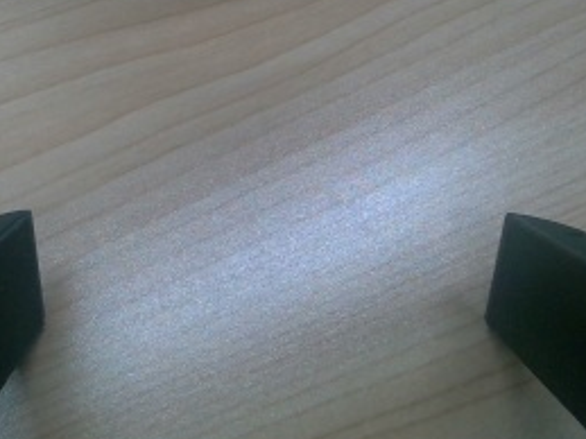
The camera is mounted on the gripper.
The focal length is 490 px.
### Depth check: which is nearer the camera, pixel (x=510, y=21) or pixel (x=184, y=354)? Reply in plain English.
pixel (x=184, y=354)

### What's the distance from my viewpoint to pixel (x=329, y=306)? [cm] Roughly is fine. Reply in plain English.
Its depth is about 5 cm.

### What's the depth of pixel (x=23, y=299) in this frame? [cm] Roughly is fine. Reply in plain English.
Close to 4 cm.

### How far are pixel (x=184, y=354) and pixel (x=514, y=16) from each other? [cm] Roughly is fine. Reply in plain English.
Approximately 6 cm.

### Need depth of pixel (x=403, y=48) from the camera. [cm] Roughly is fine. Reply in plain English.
The depth is 6 cm.

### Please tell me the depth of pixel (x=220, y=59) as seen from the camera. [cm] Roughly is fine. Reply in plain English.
It's about 6 cm away.

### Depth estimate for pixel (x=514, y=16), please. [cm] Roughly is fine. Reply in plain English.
It's about 7 cm away.

